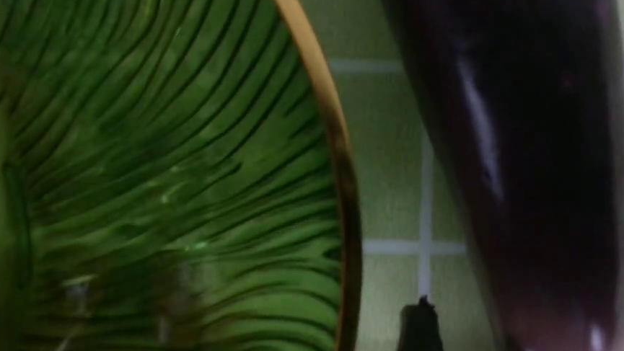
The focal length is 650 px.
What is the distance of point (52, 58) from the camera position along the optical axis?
155 millimetres

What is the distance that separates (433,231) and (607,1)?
0.198 feet

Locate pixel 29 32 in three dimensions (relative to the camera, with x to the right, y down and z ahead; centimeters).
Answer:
(-6.5, -3.3, 15.6)

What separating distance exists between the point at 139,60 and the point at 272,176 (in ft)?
0.13

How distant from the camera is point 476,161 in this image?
124mm

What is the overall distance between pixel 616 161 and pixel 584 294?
1.03 inches

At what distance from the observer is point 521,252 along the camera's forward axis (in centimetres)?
12.4

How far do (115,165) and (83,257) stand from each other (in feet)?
0.08

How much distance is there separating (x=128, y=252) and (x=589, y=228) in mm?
102

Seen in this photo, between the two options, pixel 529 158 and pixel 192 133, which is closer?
pixel 529 158

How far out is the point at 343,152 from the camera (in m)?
0.12

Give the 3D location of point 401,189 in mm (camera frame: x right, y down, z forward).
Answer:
(21, 3, 151)

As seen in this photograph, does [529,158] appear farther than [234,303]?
No

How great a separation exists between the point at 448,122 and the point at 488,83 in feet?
0.04

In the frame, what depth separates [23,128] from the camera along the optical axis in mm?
157

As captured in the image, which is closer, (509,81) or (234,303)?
(509,81)

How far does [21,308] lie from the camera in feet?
0.52

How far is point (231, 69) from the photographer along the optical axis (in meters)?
0.15

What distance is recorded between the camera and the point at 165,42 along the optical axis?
0.15 meters

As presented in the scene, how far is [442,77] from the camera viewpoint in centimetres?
12.4

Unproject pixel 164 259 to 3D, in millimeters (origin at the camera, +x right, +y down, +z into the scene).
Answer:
(-34, 20, 154)
